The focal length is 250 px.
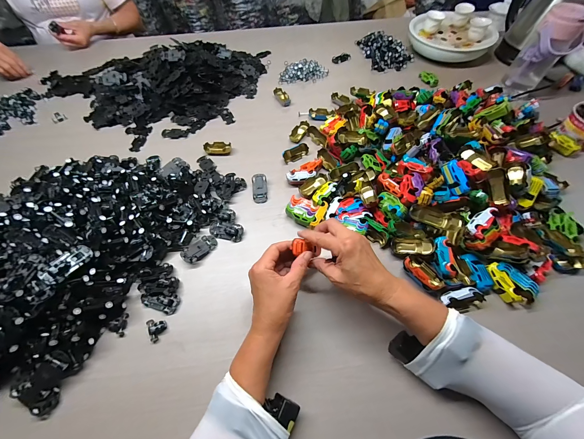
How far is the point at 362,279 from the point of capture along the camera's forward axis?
0.31 m

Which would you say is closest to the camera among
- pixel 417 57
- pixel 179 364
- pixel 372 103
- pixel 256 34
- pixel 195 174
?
pixel 179 364

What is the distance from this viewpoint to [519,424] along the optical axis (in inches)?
11.11

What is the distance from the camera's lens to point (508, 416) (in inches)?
11.26

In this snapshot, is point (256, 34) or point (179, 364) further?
point (256, 34)

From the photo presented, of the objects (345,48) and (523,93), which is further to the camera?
(345,48)

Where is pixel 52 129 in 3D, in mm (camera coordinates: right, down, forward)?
(-629, -237, 650)

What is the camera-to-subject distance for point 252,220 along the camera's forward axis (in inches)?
19.19

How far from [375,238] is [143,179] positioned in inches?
18.71

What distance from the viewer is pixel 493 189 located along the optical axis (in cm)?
44.5

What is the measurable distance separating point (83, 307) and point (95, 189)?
21.5 cm

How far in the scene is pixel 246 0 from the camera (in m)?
1.73

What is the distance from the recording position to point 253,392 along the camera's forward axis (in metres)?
0.29

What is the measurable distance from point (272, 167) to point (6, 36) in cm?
261.2

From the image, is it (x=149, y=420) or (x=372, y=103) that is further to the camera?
(x=372, y=103)

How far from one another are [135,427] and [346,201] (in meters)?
0.46

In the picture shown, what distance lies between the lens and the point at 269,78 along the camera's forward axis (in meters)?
0.75

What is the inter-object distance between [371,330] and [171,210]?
16.23 inches

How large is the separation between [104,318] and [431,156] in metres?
0.67

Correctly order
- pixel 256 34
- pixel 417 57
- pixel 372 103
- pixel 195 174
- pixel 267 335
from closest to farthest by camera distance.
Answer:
pixel 267 335
pixel 195 174
pixel 372 103
pixel 417 57
pixel 256 34

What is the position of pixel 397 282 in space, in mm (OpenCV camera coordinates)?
(136, 82, 321)

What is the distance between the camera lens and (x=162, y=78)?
0.66 meters

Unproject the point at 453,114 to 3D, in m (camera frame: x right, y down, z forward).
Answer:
(0.341, -0.221, 0.523)
